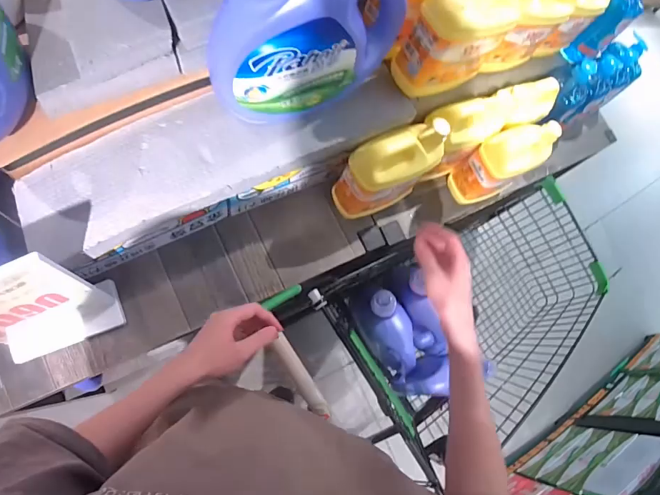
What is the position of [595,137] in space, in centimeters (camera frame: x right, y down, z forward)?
(69.4, -29.1, 97.1)

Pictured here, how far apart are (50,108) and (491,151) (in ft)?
2.090

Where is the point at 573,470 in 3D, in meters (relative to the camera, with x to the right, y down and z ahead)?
(0.833, 0.712, 1.163)

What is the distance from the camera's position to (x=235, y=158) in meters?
0.539

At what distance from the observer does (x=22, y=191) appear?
47.4 centimetres

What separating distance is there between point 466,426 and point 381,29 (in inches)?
18.73

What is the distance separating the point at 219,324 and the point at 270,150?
0.227 metres

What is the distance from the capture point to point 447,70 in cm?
55.7

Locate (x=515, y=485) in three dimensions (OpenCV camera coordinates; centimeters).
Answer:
(68.1, 82.1, 129.5)

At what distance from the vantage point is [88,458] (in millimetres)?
358

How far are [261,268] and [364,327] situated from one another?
388mm

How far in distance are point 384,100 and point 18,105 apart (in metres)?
0.496

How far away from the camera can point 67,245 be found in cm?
47.5

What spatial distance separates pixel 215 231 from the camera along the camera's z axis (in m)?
0.726

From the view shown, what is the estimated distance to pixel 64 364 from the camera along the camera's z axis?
0.608m

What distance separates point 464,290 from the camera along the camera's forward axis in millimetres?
504

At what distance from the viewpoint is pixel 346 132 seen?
0.581m

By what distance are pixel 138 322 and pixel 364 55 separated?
1.711ft
